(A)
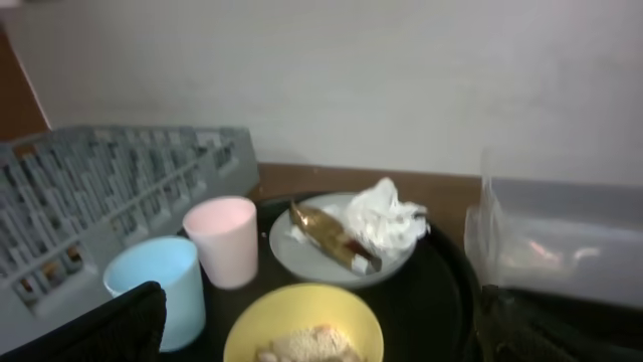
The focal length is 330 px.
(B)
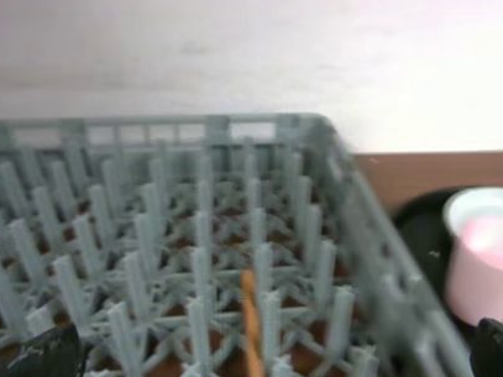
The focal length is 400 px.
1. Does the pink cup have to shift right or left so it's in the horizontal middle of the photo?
left
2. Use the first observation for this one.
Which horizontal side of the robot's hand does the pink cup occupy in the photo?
left
